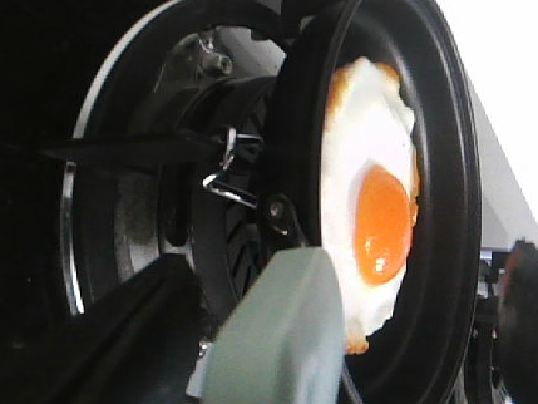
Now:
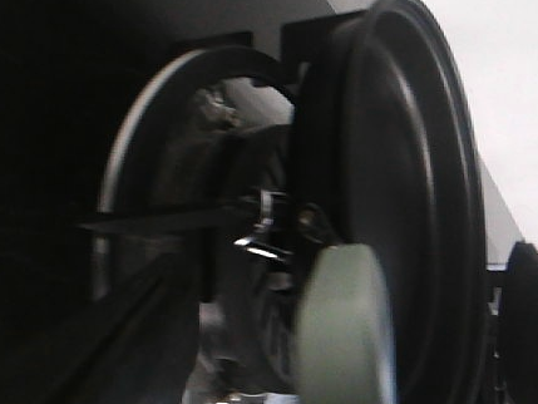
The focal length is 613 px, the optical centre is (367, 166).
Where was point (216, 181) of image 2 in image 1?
[199, 126]
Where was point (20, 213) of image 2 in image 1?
out of view
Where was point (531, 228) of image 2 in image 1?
out of view
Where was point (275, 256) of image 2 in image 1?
[243, 200]
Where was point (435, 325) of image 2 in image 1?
[419, 292]
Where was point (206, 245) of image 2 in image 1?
[183, 188]
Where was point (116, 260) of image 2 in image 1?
[88, 194]
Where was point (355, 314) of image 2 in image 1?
moved
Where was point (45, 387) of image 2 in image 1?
on the gripper
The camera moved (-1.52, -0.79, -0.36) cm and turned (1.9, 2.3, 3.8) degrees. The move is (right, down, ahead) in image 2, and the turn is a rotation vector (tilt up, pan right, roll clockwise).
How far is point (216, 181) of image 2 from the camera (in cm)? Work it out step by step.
Same point in image 1: (199, 126)
Lens distortion: small
With the camera's turn undone = (199, 126) rotated by (-1.9, -2.3, -3.8) degrees = (171, 158)
Disparity in x = 171 - 216 = -45 px
Pixels from centre = 171 - 367 = -196 px
Depth = (focal length * move right - pixels from centre * move ahead) / disparity = (613 * (-1.52) - (-196) * (-0.36)) / (-45) = (-931.76 - 70.56) / (-45) = -1002.32 / (-45) = 22.3 cm
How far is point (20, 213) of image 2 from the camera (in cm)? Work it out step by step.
Same point in image 1: out of view, so can't triangulate
Depth ≈ 17.3 cm
